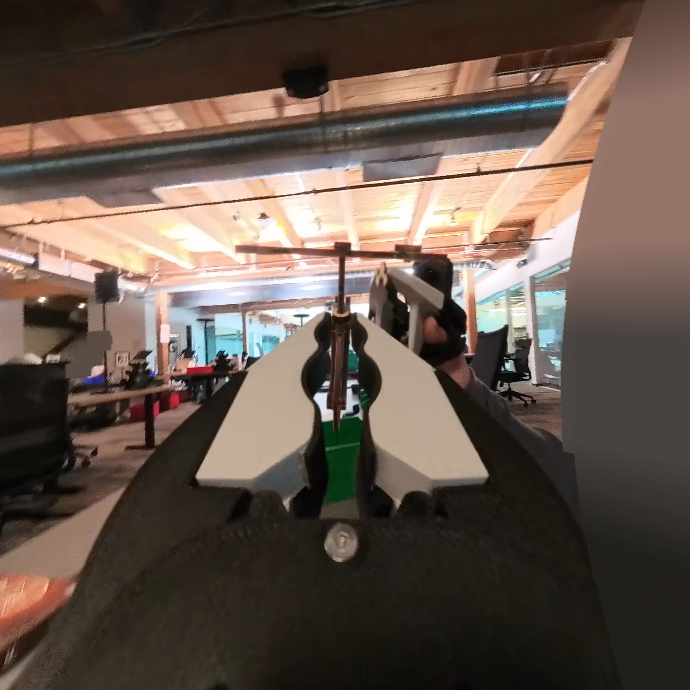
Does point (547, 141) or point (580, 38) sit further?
point (547, 141)

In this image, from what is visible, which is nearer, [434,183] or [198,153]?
[198,153]

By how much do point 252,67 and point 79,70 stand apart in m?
1.230

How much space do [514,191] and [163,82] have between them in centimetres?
450.0

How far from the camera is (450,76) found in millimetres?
2655

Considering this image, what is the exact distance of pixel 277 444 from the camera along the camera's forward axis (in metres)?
0.071

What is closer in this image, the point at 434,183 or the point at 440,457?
the point at 440,457

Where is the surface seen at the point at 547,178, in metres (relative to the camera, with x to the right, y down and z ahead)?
(3.119, -2.561, 4.451)

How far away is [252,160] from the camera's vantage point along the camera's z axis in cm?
241.4

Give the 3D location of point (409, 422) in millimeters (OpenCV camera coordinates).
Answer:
(17, 21, 78)

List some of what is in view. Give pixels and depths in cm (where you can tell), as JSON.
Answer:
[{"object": "long thin crossbar", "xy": [298, 251]}, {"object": "green block", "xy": [341, 459], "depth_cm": 52.9}]

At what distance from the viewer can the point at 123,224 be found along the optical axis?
471.6 cm

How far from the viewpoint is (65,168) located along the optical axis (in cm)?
246.4

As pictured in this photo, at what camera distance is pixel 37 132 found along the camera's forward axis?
9.508 ft

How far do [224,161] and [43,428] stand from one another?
2266 mm

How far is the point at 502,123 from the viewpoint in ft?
7.256

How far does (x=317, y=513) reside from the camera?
1.583 ft

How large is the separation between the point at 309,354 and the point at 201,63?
2809mm
